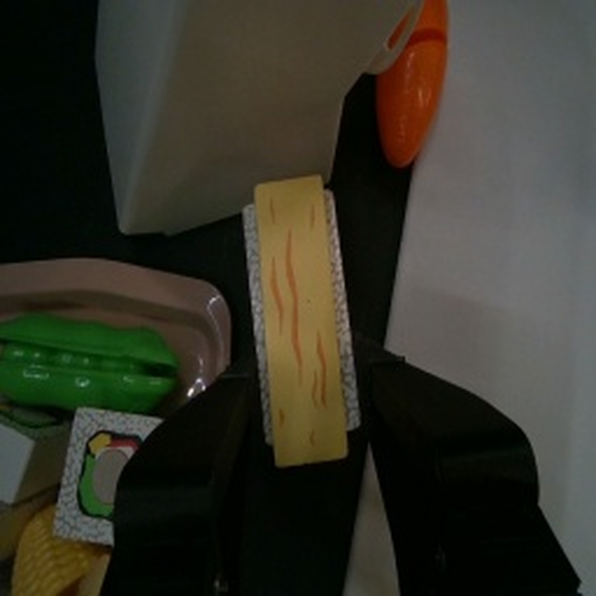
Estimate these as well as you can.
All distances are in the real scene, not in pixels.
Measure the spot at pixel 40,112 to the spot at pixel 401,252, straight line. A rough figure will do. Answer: around 20 cm
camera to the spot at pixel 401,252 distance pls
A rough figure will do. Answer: around 19 cm
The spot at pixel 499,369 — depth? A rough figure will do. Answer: around 18 cm
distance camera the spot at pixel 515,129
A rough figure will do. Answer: around 19 cm
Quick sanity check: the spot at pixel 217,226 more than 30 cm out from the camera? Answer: no
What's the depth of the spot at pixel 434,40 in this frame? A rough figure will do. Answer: around 17 cm
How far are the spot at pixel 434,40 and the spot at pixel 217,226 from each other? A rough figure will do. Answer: around 13 cm
